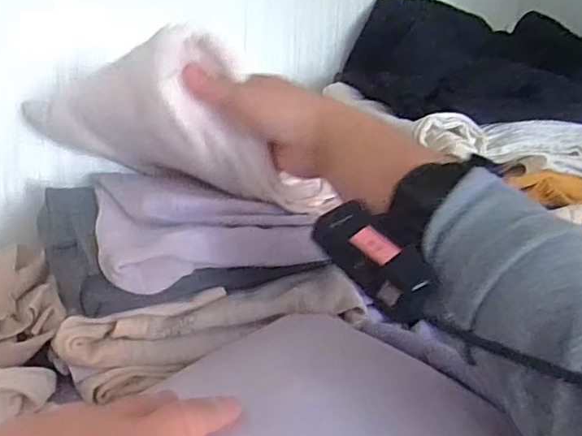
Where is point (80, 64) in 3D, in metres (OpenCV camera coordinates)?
(-0.212, -0.153, 0.565)

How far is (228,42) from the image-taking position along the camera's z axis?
24.92 inches

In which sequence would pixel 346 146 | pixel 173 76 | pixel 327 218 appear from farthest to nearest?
pixel 173 76
pixel 346 146
pixel 327 218

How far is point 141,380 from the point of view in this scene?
397 millimetres

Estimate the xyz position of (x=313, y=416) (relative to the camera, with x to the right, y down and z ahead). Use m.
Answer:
(0.011, 0.100, 0.280)

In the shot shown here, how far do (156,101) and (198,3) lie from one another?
23.5 cm

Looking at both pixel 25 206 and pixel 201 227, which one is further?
pixel 25 206

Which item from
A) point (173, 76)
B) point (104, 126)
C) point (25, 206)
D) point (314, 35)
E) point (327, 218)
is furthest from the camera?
point (314, 35)

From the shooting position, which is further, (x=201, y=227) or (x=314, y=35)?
(x=314, y=35)

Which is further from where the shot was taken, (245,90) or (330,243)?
(245,90)

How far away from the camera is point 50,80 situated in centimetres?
55.4

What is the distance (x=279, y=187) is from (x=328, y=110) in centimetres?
9.8

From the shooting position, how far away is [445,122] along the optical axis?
49.6 cm

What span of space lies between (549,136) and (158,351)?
1.292ft

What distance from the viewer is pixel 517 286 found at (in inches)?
10.32

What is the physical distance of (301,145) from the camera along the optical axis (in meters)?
0.389

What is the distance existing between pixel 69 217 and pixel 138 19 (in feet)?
0.796

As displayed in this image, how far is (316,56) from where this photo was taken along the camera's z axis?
0.679 m

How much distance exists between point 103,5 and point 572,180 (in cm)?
48.5

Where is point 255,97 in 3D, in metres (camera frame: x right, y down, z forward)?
(-0.025, -0.083, 0.395)

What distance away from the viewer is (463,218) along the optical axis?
291 millimetres

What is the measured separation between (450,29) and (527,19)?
140 millimetres

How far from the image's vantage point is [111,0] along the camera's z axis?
22.50 inches
